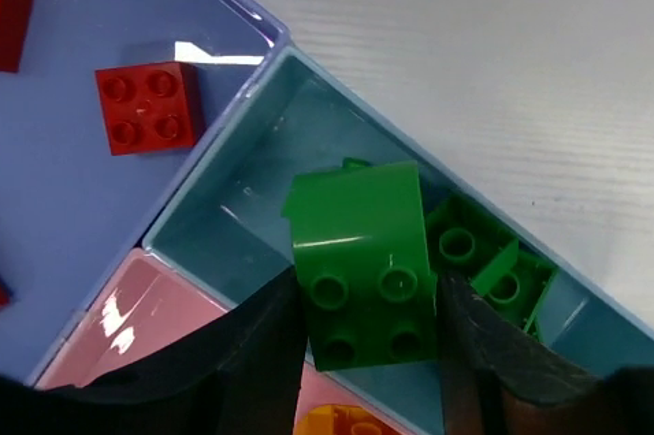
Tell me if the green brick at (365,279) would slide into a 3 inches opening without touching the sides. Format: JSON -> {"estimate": true}
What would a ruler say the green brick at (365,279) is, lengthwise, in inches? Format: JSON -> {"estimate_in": 2.1}
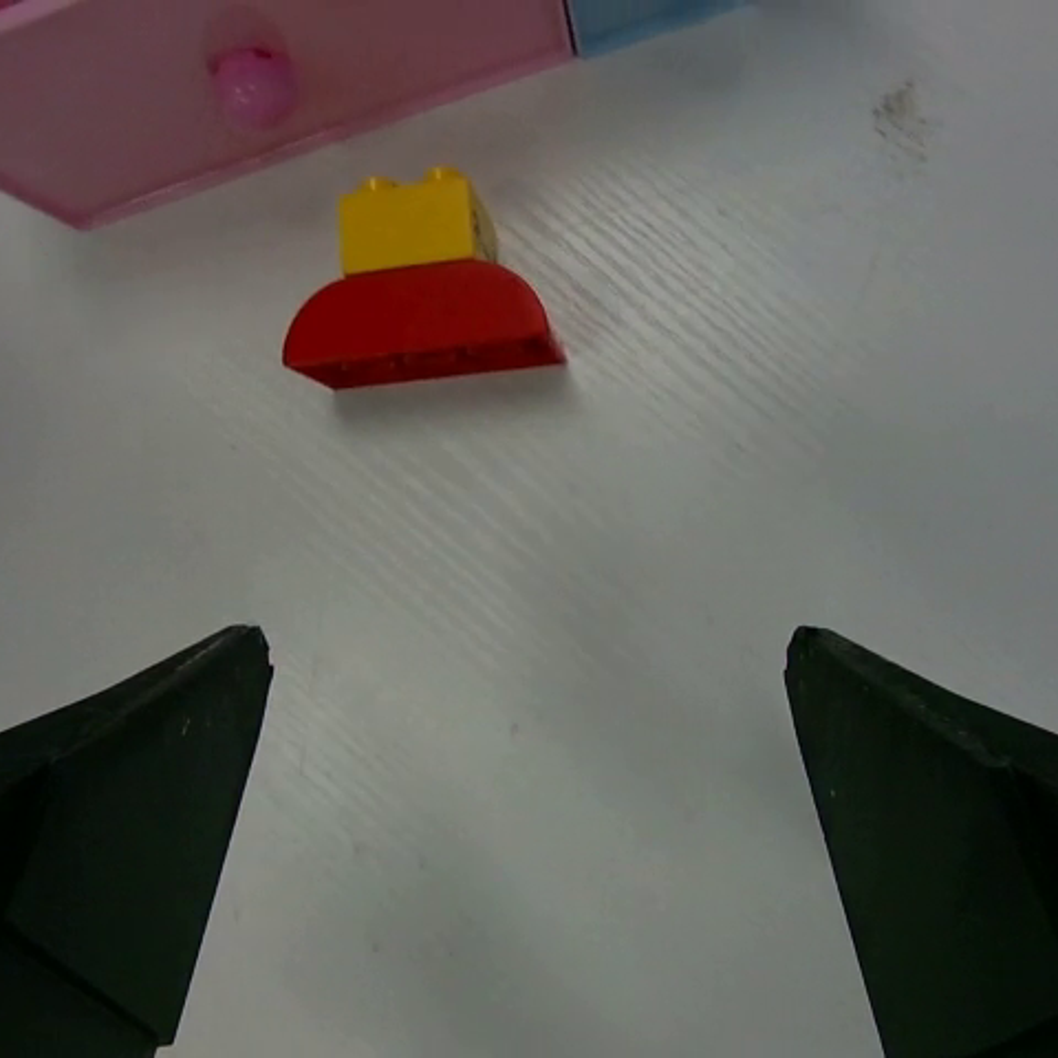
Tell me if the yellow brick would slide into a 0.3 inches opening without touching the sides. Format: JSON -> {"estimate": false}
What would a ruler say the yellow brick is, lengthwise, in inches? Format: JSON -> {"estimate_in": 1.3}
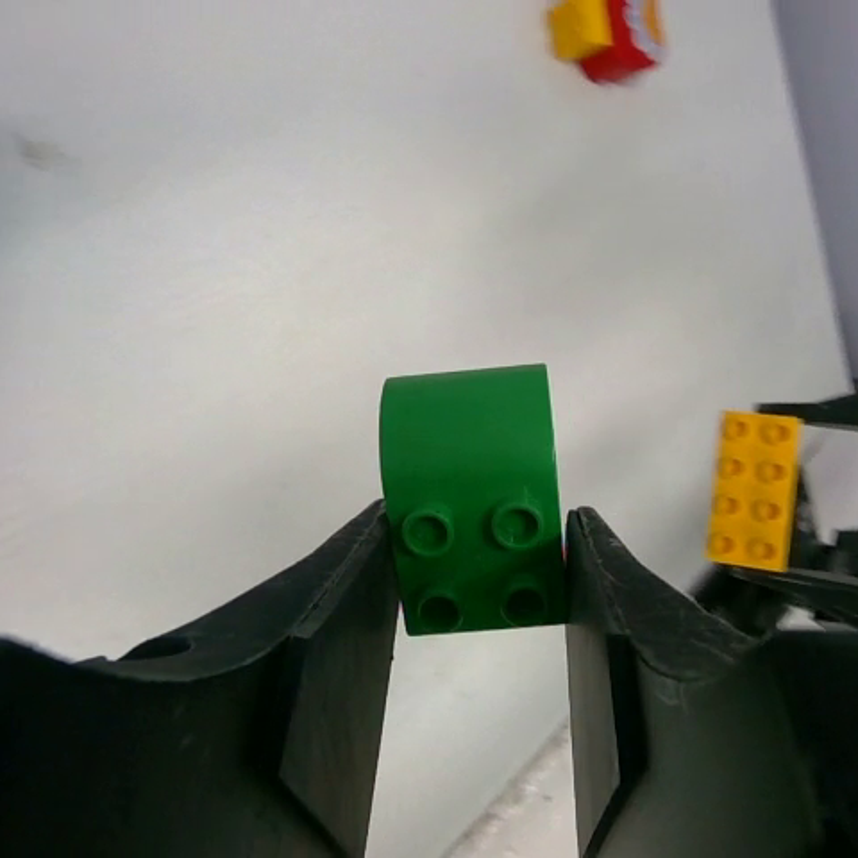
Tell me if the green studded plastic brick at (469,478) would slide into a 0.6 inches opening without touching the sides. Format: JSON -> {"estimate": false}
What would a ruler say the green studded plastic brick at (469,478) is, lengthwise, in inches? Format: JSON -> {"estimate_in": 2.0}
